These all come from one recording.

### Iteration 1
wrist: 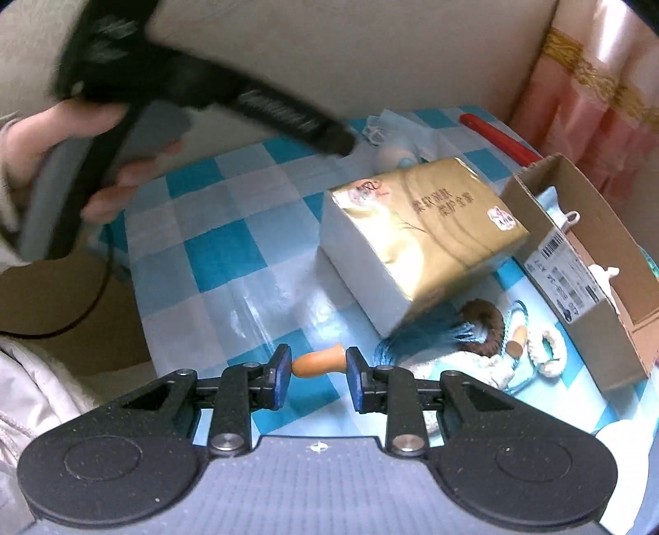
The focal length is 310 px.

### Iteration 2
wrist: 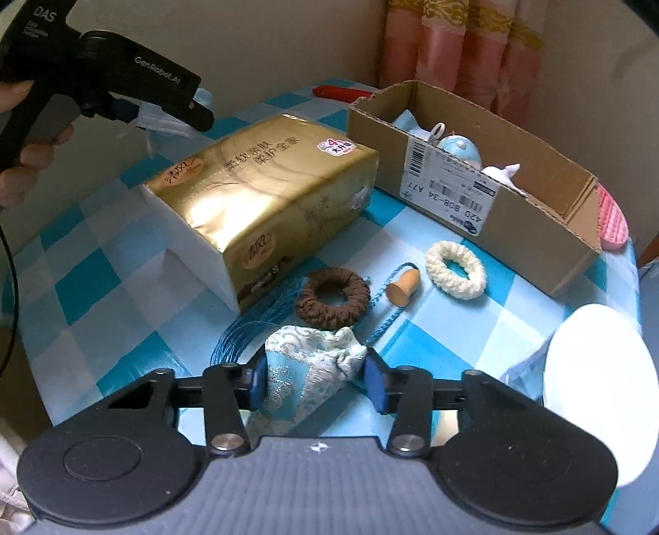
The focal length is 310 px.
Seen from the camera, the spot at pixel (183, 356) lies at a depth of 17 cm.
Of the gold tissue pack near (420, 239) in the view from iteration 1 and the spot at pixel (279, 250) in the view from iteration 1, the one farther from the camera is the spot at pixel (279, 250) in the view from iteration 1.
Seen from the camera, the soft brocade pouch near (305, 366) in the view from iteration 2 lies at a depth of 12 cm.
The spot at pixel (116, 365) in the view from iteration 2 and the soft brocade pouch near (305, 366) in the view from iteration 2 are 13 cm apart.
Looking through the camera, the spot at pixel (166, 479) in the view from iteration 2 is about 4 cm away.
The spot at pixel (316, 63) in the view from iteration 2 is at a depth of 42 cm.
